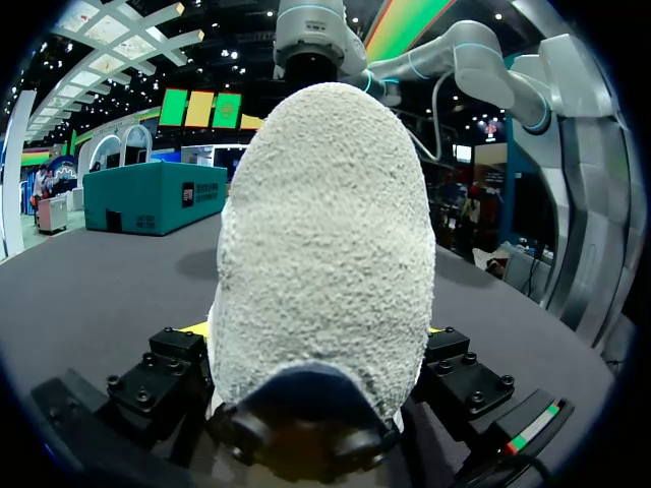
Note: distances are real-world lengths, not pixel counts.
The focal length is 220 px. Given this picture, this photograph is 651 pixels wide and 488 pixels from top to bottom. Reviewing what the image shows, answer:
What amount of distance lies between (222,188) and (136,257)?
17.37 inches

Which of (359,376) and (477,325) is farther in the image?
(477,325)

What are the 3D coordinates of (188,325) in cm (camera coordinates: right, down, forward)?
(-9.7, 6.4, 13.4)

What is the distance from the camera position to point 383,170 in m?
0.06

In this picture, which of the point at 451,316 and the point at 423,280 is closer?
the point at 423,280

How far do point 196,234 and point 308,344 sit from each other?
0.40m

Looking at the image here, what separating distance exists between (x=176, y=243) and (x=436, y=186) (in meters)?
3.03

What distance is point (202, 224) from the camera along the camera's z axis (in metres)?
0.46

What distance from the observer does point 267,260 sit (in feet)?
0.17

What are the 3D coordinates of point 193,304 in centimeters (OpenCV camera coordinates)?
(-10.9, 5.5, 16.3)

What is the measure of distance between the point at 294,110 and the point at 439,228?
10.792 feet

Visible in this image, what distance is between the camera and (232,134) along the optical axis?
4889mm

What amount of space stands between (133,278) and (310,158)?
24.9 centimetres

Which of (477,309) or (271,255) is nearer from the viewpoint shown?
(271,255)

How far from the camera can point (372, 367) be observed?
4.9 cm

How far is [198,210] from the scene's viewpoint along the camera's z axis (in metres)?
0.48

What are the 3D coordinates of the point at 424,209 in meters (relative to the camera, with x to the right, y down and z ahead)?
(0.033, -0.010, 0.060)

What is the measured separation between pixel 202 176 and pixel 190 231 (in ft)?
0.56

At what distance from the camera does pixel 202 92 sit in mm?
4167

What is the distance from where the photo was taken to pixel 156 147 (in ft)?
13.67

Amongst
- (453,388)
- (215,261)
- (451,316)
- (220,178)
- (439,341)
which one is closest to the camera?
(453,388)

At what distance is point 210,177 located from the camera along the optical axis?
0.52 meters

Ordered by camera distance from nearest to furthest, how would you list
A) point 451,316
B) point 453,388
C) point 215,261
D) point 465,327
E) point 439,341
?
1. point 453,388
2. point 439,341
3. point 465,327
4. point 451,316
5. point 215,261
